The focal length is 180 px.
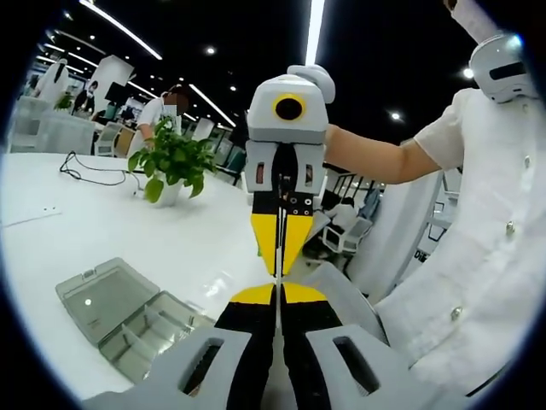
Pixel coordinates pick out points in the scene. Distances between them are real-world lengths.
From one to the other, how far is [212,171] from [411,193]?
7.631 feet

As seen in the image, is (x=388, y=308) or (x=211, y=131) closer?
(x=388, y=308)

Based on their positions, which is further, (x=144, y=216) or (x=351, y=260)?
(x=351, y=260)

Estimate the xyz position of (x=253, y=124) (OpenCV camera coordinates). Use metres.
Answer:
(-0.021, -0.074, 0.155)

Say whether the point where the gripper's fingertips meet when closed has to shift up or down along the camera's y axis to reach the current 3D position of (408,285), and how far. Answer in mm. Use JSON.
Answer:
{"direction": "down", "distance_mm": 48}

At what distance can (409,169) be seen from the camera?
0.947 ft

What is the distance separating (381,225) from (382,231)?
0.317 feet

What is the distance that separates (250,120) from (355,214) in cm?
249.8

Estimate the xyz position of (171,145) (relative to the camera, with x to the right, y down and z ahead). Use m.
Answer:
(-0.377, -0.208, 0.539)

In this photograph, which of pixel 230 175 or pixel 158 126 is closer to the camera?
pixel 158 126

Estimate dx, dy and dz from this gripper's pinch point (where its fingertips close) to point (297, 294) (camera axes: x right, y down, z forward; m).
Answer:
(0.008, -0.009, -0.026)

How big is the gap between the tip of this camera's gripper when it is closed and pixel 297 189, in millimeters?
80

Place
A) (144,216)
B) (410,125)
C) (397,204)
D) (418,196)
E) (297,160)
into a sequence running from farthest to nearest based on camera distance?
(410,125)
(397,204)
(418,196)
(144,216)
(297,160)

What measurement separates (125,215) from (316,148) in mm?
536

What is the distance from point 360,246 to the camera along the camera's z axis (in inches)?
99.59

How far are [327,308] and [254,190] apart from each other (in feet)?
0.352

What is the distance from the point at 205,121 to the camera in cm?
480.4

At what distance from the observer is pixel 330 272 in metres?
0.348

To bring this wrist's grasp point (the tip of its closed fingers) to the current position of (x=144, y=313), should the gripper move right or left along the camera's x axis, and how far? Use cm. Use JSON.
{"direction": "left", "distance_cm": 18.6}

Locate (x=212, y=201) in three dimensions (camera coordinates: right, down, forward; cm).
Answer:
(-36.3, -1.5, 97.9)

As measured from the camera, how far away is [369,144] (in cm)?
28.2

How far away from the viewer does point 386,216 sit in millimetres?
2249

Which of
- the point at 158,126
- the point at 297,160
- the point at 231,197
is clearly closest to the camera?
the point at 297,160

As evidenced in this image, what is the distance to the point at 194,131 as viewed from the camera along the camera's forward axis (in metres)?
4.800

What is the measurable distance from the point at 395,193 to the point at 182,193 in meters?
2.647

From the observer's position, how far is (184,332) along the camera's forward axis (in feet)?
0.644

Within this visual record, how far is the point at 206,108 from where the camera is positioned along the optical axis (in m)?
4.694
